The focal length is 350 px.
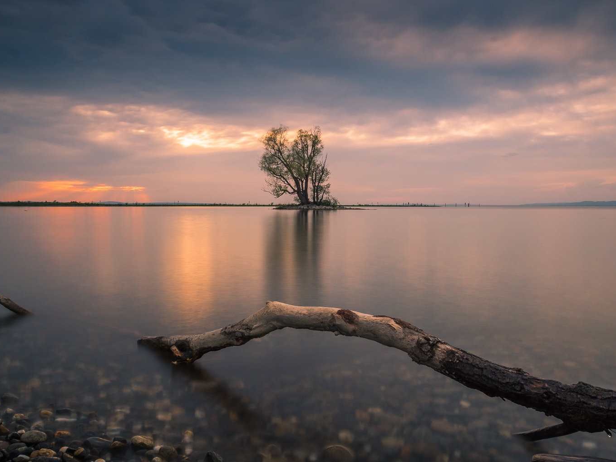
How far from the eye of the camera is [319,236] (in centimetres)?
2150

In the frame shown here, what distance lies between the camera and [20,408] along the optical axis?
3.84 meters

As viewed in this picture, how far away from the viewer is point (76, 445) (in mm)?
3245

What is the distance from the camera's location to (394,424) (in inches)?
137

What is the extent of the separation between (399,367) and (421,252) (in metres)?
11.7

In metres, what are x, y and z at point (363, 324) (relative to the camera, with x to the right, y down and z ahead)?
(0.64, 1.07, 3.95)

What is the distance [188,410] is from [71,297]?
6176 millimetres

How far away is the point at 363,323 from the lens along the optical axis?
395 cm

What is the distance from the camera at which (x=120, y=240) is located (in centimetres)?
1954

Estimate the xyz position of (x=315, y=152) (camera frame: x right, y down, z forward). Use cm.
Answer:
(140, -1428, 6354)

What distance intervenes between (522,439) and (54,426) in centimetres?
453

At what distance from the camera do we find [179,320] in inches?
262

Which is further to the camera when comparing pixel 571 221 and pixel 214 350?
pixel 571 221

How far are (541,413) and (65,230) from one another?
2968 cm

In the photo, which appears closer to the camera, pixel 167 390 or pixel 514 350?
pixel 167 390

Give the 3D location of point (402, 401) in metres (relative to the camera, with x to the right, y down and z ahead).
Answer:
(1.06, 1.90, 3.86)

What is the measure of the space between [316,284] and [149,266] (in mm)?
6214

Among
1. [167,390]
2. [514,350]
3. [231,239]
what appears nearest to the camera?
[167,390]

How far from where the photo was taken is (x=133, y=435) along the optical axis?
11.2ft

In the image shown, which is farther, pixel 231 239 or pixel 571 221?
pixel 571 221

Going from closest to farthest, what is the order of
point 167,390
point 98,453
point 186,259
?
point 98,453, point 167,390, point 186,259

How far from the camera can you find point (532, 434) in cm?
323

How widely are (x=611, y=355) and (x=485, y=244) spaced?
1402 cm
